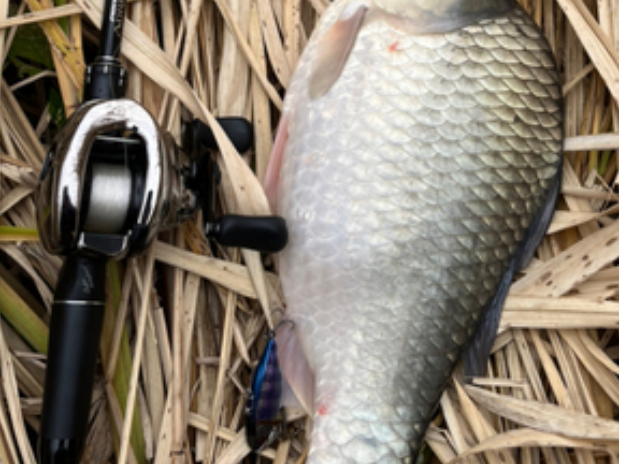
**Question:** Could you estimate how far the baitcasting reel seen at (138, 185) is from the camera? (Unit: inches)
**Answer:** Somewhere near 20.1 inches.

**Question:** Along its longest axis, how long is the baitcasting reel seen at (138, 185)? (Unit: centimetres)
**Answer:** It's about 10.8 centimetres long.

